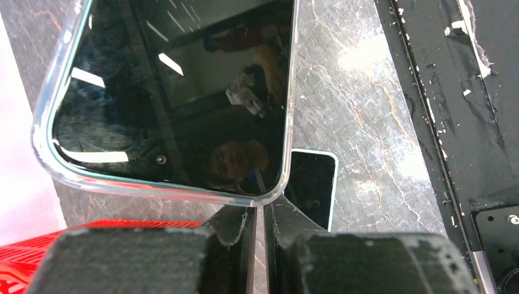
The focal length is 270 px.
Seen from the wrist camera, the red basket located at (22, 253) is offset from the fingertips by 30.8 cm to the left.
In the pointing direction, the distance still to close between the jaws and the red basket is 3.0 cm.
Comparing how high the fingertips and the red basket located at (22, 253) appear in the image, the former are higher.
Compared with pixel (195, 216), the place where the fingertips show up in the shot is higher.
